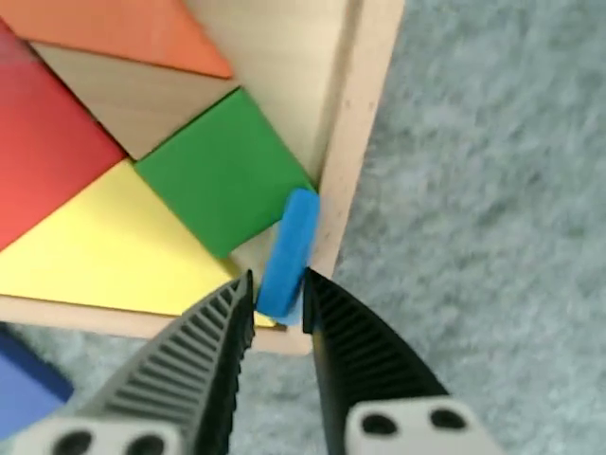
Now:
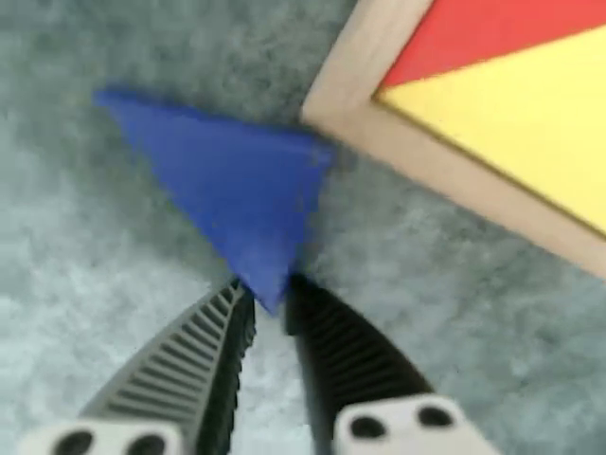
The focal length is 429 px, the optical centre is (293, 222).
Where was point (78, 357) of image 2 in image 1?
out of view
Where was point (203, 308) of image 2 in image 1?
on the gripper
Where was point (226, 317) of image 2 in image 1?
on the gripper
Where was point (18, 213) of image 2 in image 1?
out of view
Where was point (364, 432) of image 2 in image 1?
on the gripper
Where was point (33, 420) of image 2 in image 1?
out of view
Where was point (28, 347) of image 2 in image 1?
out of view
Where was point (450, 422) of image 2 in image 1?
on the gripper
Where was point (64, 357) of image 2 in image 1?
out of view
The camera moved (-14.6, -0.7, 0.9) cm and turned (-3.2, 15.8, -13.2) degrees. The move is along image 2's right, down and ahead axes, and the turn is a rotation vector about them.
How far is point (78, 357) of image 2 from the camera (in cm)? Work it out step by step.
Same point in image 1: out of view, so can't triangulate
Depth by eye: about 13.1 cm
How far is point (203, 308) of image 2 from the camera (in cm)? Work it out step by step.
Same point in image 1: it moves with the camera, so can't triangulate
Depth by eye: about 10.5 cm
